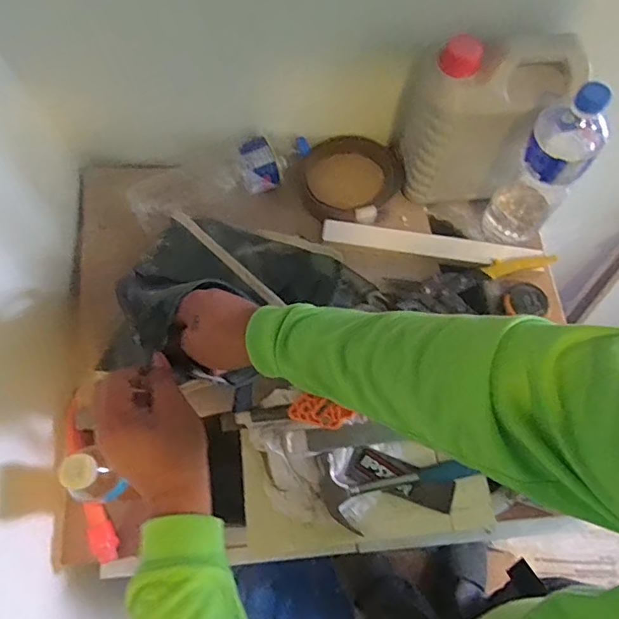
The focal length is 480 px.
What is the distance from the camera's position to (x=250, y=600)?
132.8 cm

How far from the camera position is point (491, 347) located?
1.036 feet

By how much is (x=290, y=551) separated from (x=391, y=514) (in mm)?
131

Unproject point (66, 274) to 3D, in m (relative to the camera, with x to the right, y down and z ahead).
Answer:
(-0.328, -0.048, 0.655)

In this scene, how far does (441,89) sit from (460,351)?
37.2 cm

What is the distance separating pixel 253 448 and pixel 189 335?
241mm

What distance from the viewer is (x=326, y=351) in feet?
1.254

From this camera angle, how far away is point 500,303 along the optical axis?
665 mm

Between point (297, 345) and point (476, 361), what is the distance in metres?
0.142

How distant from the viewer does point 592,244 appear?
1294 mm

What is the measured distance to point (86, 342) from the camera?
2.142 feet

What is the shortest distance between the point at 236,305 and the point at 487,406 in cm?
23.9

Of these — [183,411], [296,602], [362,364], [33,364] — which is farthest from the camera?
[296,602]

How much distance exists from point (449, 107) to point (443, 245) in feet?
0.623

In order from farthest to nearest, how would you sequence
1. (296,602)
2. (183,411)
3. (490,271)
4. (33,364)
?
(296,602)
(490,271)
(33,364)
(183,411)

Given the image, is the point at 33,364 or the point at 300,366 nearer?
the point at 300,366

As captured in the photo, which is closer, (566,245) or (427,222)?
(427,222)

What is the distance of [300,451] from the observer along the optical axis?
0.603 meters

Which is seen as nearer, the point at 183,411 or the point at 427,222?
the point at 183,411

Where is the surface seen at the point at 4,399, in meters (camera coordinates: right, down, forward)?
(-0.323, 0.095, 0.514)

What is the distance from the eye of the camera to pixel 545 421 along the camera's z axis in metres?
0.288

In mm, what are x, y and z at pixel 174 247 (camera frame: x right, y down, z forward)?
(-182, -84, 654)

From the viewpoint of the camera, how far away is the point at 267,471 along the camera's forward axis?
61.3 cm
